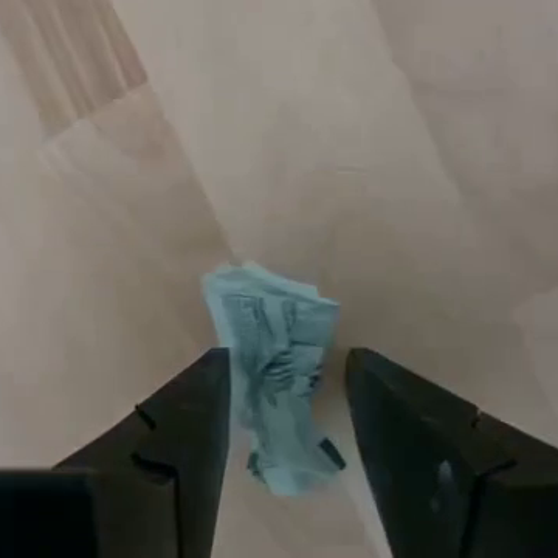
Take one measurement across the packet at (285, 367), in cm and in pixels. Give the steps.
Physical size ≈ 5.0 cm
Opposite edges: (264, 269), (311, 487)
Size in the image = √((311 − 264)² + (487 − 269)²) = 223 px
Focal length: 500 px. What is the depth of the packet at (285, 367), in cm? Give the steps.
Distance = focal length × physical size / size in the image = 500 × 5.0 / 223 = 11.2 cm
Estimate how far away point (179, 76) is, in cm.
10.6
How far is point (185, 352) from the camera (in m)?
0.116
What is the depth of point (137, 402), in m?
0.121
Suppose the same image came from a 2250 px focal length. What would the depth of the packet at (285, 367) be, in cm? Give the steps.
Distance = focal length × physical size / size in the image = 2250 × 5.0 / 223 = 50.4 cm
